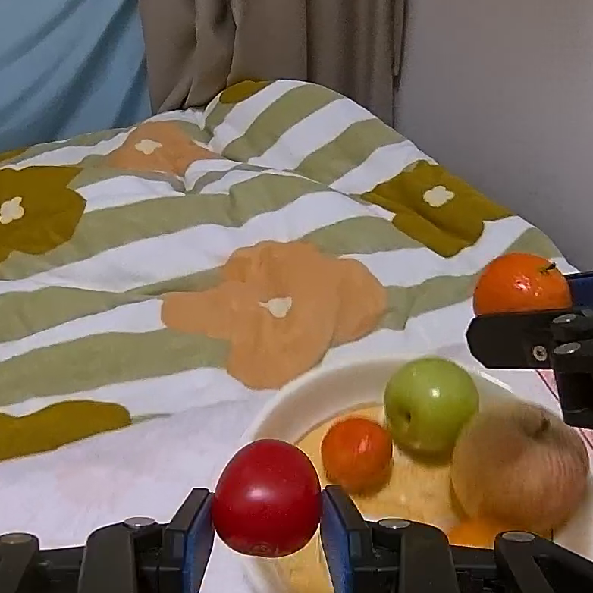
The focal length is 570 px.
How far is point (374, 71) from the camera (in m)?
1.258
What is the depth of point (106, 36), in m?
1.153
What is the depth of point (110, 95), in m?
1.260
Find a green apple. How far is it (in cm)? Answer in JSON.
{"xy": [432, 392], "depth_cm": 29.8}
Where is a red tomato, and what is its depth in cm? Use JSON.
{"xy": [268, 491], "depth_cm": 14.0}
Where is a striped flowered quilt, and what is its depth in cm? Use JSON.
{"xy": [32, 300], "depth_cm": 69.9}
